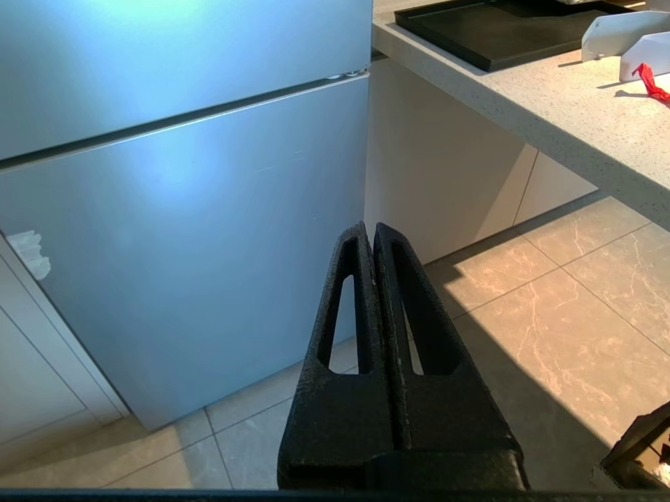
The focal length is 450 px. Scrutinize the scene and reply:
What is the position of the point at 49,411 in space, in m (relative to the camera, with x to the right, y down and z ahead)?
(-0.665, 0.373, 1.051)

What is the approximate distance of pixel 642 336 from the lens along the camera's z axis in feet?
4.390

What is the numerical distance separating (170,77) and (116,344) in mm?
547

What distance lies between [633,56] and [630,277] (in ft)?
3.675

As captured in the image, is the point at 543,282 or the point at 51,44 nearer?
the point at 51,44

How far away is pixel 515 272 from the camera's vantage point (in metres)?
1.514

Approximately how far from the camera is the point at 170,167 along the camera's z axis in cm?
72.1

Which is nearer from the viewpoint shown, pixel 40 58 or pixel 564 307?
pixel 40 58

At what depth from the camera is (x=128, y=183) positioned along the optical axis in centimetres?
70.6

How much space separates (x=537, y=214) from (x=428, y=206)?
53.9cm

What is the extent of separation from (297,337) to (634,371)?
93.6cm

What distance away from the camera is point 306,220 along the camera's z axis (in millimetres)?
943

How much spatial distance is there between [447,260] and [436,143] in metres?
0.572

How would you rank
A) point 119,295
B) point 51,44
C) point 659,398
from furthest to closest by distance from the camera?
point 659,398 → point 119,295 → point 51,44

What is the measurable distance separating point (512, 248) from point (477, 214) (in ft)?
0.990

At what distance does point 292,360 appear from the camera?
124.3 centimetres

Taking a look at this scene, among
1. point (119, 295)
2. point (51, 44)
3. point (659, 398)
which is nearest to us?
point (51, 44)

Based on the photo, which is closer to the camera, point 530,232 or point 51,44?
point 51,44

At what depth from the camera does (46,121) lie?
596 millimetres

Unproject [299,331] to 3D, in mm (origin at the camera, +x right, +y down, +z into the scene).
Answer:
(-92, 205, 1174)

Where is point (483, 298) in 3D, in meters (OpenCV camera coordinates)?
(0.468, 0.147, 1.447)

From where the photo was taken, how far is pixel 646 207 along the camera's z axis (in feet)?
1.544

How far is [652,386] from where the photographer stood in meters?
1.229
